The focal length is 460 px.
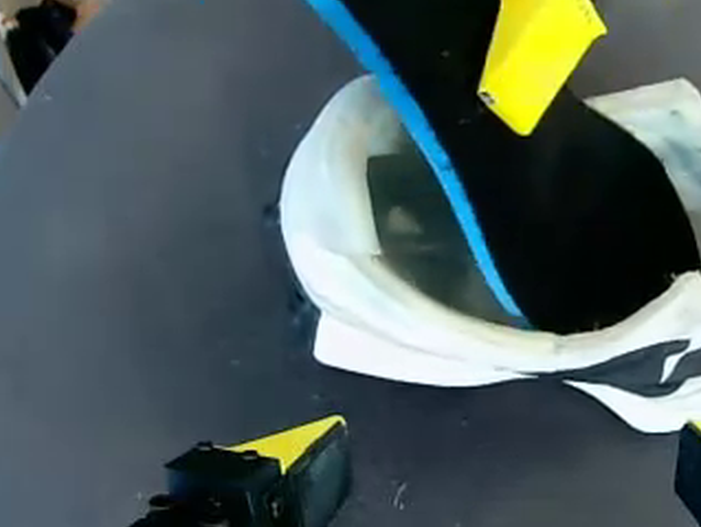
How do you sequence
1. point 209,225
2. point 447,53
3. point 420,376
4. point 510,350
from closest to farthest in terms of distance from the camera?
point 447,53, point 510,350, point 420,376, point 209,225

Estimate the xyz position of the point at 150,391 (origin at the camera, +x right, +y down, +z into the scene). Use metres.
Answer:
(-0.102, 0.059, 0.206)

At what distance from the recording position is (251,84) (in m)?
0.267

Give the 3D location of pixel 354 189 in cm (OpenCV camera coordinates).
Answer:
(0.1, -1.9, 12.1)

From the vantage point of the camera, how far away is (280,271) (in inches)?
8.78

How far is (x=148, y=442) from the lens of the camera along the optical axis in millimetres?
198

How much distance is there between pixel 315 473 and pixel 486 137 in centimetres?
8.3

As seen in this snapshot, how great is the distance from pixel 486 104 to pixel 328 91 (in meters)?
0.181

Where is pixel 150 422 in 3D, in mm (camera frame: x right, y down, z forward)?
(-102, 73, 201)

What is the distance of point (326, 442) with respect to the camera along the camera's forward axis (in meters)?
0.100

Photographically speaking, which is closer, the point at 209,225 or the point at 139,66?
the point at 209,225

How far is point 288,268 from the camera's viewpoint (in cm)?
22.3

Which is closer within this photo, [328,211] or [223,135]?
[328,211]

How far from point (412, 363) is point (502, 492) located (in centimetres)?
7.1

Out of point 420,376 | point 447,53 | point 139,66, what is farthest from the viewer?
point 139,66

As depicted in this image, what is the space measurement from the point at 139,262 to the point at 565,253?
207 mm

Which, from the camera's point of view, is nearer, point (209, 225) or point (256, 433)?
point (256, 433)

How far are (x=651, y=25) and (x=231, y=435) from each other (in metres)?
0.412

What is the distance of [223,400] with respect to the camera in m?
0.203

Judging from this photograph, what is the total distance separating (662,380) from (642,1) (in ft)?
1.137

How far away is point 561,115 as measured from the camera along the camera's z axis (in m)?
0.115

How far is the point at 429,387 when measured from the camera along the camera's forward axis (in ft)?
0.652

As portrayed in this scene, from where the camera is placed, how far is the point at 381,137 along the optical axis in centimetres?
12.9
